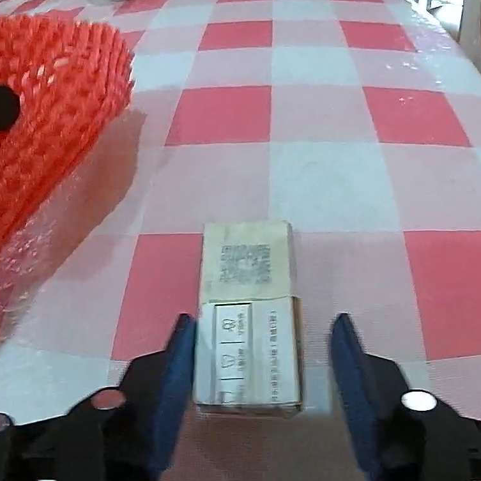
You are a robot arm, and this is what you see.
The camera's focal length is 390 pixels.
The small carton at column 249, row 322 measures 3.1 centimeters across.
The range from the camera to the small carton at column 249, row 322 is 12.0 centimeters.
